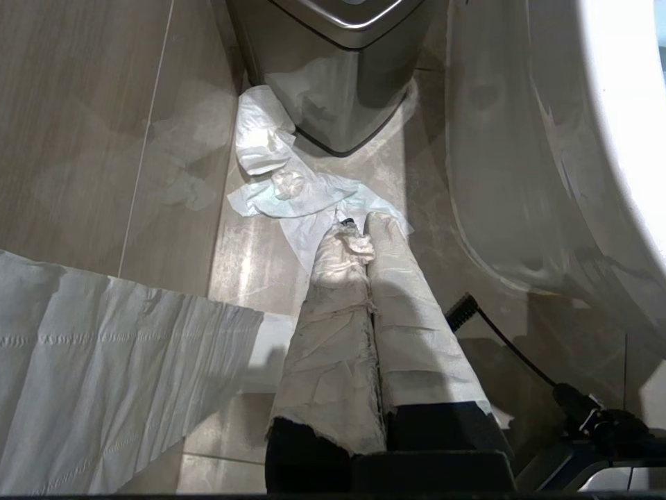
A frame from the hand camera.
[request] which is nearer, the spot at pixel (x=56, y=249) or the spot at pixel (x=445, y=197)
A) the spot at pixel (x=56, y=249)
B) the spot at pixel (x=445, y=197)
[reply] A
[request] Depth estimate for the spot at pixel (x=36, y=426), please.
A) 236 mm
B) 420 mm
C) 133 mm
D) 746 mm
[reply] C
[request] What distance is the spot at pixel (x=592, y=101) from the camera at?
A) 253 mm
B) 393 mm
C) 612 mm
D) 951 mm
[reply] A
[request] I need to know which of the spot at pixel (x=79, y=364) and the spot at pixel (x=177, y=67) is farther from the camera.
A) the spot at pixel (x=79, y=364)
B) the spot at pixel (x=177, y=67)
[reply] B
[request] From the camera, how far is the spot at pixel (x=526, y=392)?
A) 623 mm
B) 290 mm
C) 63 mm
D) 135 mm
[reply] A
